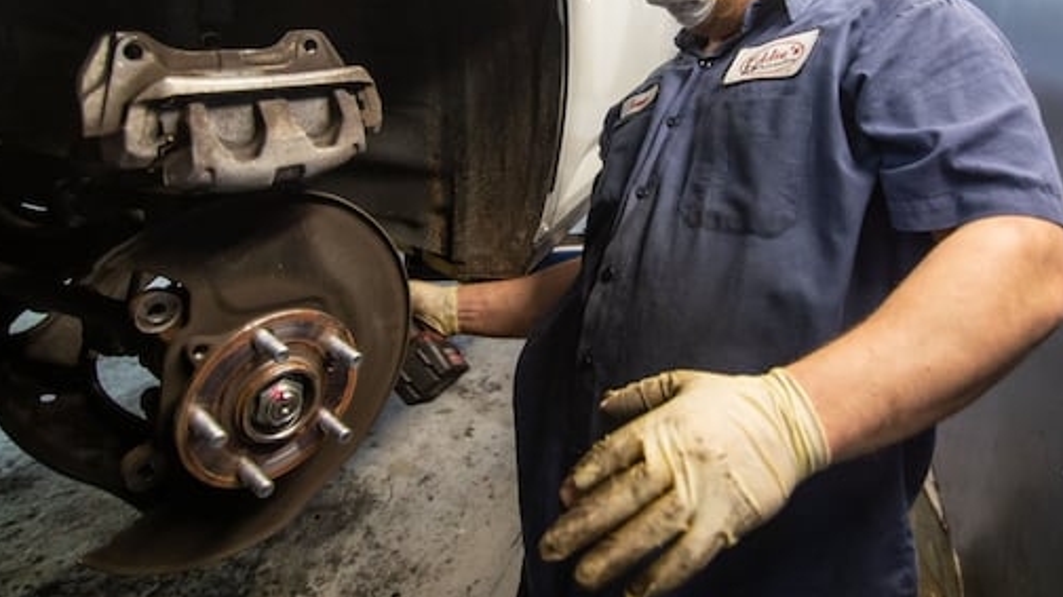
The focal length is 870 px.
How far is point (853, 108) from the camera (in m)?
0.739
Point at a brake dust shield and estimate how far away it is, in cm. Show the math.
Pixel: (224, 376)
Opposite edges: (89, 562), (372, 220)
Size in the image = √((372 − 89)² + (562 − 220)²) = 444 px
Physical size ≈ 38.6 cm
Depth = focal length × physical size ÷ size in the image = 870 × 38.6 ÷ 444 = 75.6 cm
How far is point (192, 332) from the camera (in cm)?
70.4
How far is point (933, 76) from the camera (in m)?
0.703
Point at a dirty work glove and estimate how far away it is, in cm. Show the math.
Pixel: (684, 475)
Opposite edges: (549, 560), (804, 395)
Size in the image = √((804 − 549)² + (560 − 395)²) = 304 px
Physical size ≈ 21.0 cm
Depth = focal length × physical size ÷ size in the image = 870 × 21.0 ÷ 304 = 60.1 cm
